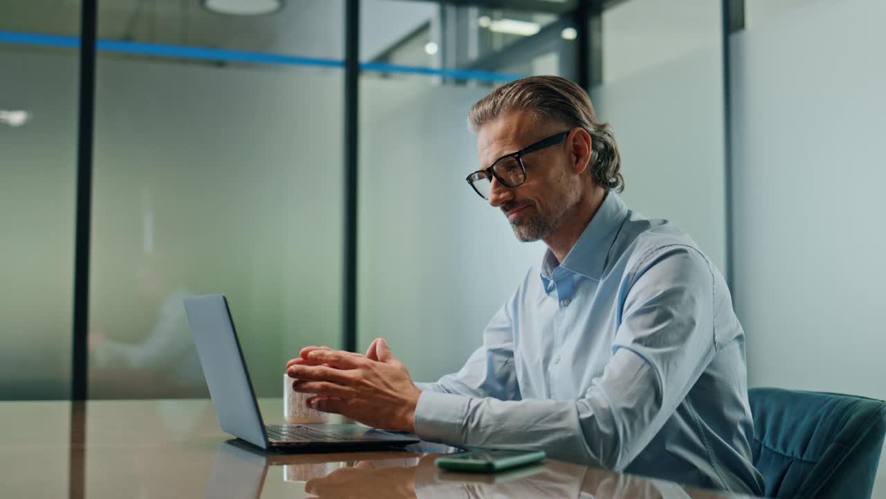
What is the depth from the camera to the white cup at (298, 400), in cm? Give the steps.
Edges: (283, 375), (329, 420)
Actual size across the view ≈ 11.3 cm
Size in pixels = √((329 − 283)² + (420 − 375)²) = 64 px
Focal length ≈ 870 px
Depth = focal length × actual size ÷ size in pixels = 870 × 11.3 ÷ 64 = 153.6 cm
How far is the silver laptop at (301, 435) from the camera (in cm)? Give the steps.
Edges: (185, 298), (390, 449)
Actual size across the view ≈ 38.5 cm
Size in pixels = √((390 − 185)² + (449 − 298)²) = 255 px
Depth = focal length × actual size ÷ size in pixels = 870 × 38.5 ÷ 255 = 131.4 cm
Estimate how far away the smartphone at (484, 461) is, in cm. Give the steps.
Edges: (435, 461), (542, 461)
Actual size across the view ≈ 12.9 cm
Size in pixels = 542 − 435 = 107 px
Depth = focal length × actual size ÷ size in pixels = 870 × 12.9 ÷ 107 = 104.9 cm
